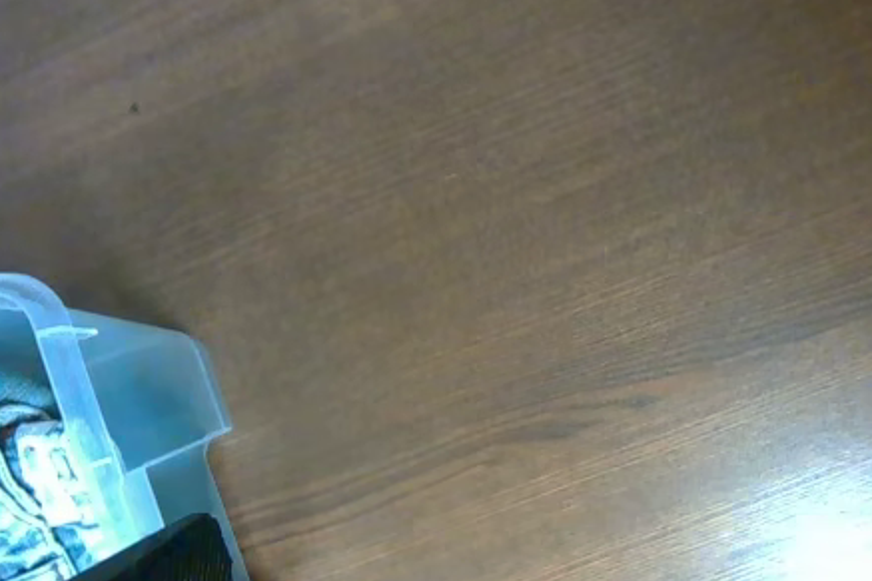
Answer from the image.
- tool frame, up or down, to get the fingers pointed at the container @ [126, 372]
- down
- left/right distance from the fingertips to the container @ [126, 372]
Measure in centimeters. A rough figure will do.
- left: 19 cm
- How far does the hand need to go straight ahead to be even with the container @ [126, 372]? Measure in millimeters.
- roughly 185 mm
